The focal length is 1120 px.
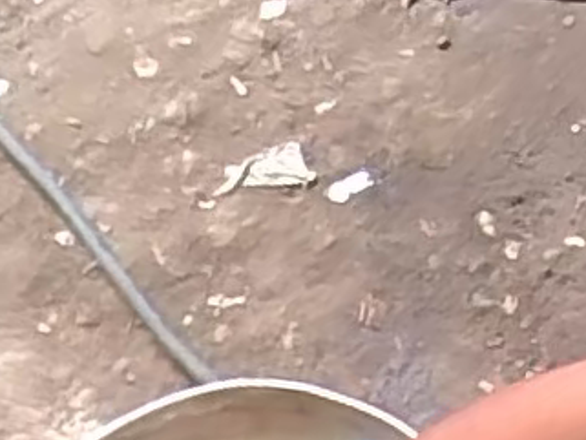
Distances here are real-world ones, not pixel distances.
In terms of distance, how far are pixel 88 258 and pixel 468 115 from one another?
1.196ft

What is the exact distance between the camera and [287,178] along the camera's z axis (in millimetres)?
1018

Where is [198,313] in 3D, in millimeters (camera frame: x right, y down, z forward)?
(-76, 76, 949)

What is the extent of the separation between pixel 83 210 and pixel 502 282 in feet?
1.218

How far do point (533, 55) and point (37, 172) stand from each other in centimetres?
47.8

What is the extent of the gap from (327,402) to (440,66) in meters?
0.534

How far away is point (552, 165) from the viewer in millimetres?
1013

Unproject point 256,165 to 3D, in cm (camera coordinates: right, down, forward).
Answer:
(-3.2, -5.0, 102.7)

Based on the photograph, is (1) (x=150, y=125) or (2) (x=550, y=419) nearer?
(2) (x=550, y=419)

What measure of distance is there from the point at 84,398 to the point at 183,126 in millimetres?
273

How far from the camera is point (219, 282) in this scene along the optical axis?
0.961 metres

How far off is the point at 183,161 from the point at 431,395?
32.1 centimetres

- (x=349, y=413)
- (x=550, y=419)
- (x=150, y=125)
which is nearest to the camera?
(x=550, y=419)

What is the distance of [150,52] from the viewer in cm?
112.0

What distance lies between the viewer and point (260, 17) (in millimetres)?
1125

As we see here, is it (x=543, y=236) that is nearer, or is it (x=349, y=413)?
(x=349, y=413)

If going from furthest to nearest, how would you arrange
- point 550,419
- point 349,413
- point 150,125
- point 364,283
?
point 150,125 > point 364,283 > point 349,413 > point 550,419

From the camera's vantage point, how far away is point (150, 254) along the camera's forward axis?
0.982m

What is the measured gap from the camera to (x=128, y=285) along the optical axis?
3.158 ft

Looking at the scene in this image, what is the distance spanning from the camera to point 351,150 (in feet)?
3.363

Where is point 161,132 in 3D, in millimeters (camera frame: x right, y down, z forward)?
(-119, -82, 1062)

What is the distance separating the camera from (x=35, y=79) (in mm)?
1129

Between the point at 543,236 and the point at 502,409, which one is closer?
the point at 502,409
